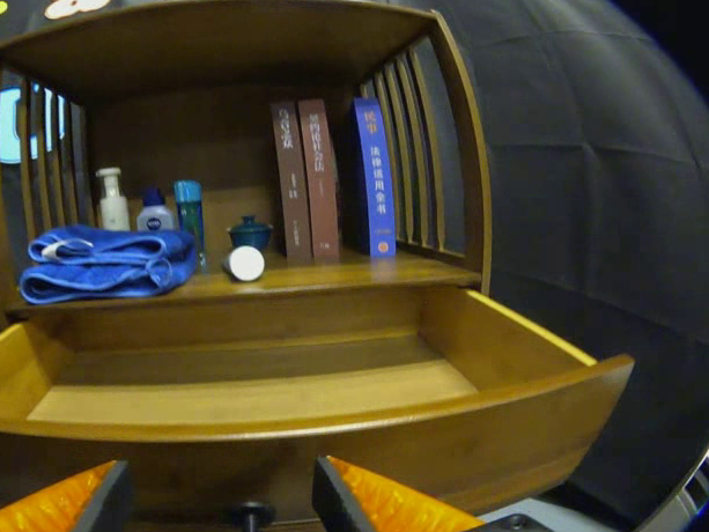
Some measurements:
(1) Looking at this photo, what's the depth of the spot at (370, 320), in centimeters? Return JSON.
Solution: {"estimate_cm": 50.3}
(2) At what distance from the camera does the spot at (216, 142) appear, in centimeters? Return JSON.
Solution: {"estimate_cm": 64.8}
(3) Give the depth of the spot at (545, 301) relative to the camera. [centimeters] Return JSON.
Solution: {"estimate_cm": 91.5}
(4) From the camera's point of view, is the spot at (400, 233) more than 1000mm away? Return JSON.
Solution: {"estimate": false}
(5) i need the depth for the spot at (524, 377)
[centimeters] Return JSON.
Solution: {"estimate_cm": 30.1}
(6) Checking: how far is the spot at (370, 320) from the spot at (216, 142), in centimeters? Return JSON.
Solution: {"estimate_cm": 46.4}
